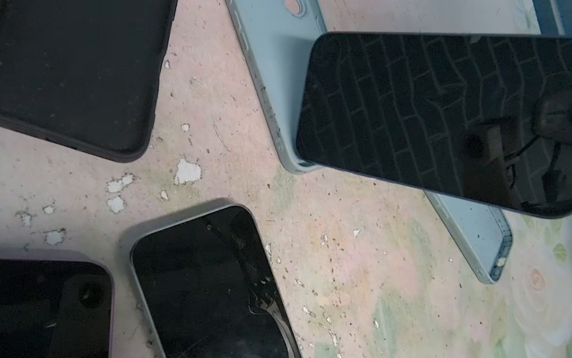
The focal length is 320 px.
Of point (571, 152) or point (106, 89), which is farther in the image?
point (106, 89)

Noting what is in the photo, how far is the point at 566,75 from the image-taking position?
0.144 metres

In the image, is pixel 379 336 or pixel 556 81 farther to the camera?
pixel 379 336

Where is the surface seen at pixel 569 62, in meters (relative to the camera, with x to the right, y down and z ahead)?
(0.108, -0.040, 0.145)

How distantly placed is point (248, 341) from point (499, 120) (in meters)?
0.153

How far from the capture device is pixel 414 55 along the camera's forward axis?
18.0 centimetres

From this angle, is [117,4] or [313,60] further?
[313,60]

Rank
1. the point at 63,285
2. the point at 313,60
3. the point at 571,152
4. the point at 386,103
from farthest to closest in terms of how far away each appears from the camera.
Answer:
the point at 313,60
the point at 386,103
the point at 571,152
the point at 63,285

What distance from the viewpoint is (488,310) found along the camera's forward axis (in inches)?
12.11

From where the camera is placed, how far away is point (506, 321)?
0.319 meters

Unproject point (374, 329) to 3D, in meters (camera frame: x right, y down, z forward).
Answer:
(0.063, 0.101, 0.222)

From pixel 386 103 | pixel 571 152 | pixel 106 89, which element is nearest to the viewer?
pixel 571 152

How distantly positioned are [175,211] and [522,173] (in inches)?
6.43

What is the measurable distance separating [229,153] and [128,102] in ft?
0.199

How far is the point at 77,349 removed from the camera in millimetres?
117

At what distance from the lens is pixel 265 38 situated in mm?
240

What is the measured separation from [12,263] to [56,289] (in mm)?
19

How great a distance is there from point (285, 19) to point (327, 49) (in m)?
0.062

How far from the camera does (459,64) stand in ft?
0.545

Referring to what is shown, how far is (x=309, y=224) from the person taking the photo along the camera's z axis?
0.216 meters

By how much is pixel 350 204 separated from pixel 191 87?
132mm

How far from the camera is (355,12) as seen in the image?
311 millimetres

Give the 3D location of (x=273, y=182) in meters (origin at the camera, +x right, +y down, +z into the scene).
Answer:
(-0.009, 0.004, 0.209)
